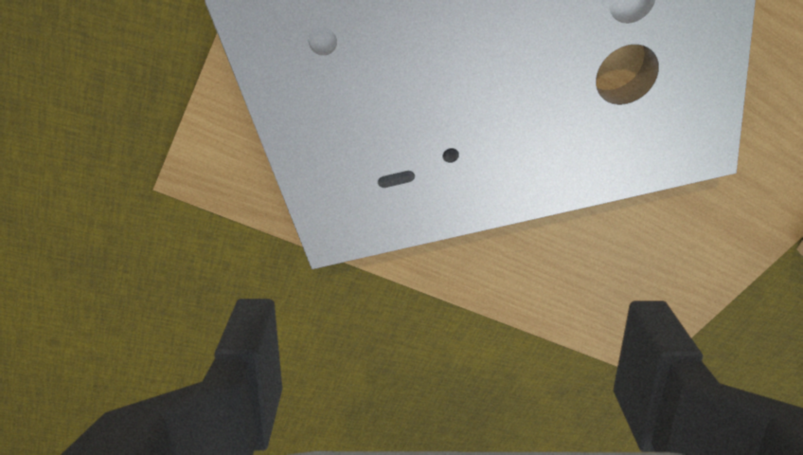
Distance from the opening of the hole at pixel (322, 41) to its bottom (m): 0.003
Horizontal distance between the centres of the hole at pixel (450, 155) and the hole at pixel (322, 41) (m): 0.074
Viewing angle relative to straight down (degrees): 36
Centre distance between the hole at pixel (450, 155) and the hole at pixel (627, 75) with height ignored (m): 0.080
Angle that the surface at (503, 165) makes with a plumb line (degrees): 90
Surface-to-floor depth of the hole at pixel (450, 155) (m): 0.012
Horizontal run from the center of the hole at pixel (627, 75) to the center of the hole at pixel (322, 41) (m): 0.125
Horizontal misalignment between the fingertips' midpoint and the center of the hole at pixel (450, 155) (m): 0.054
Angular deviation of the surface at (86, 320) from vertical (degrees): 90
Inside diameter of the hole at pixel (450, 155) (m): 0.008
